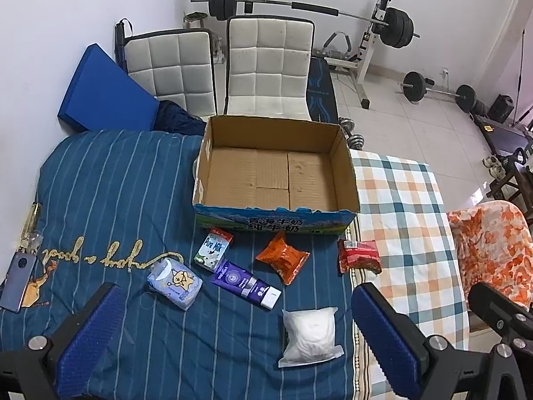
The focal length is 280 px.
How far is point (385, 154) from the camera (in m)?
1.665
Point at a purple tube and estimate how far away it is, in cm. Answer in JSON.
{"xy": [229, 277], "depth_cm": 55.2}
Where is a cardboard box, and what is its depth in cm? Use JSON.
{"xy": [264, 174], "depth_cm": 68.8}
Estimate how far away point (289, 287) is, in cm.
54.7
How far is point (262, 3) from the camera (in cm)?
158.1
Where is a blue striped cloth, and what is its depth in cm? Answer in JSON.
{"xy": [207, 361], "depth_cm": 46.3}
